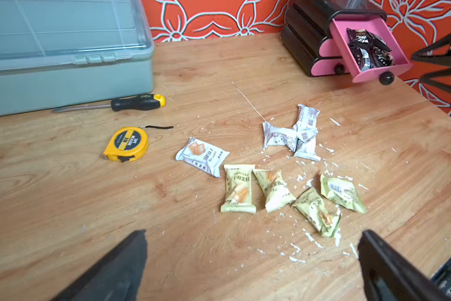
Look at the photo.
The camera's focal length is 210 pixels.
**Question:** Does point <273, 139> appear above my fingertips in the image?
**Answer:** yes

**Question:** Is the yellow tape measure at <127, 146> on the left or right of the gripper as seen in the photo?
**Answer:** left

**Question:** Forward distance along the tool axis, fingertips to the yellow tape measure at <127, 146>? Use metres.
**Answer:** 0.237 metres

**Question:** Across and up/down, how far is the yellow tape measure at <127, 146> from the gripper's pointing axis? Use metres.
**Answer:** 0.205 metres left, then 0.112 metres down

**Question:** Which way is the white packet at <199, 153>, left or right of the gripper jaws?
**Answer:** left

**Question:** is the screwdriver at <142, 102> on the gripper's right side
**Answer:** no

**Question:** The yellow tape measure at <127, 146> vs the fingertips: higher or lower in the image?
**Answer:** higher

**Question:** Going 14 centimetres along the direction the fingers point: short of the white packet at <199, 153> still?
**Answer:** yes

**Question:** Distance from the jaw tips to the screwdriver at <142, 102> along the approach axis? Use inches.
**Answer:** 13.0 inches

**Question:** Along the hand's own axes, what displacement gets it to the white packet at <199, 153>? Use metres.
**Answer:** 0.087 metres left, then 0.131 metres down, then 0.245 metres forward

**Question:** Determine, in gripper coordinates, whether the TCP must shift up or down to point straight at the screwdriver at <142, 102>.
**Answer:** down

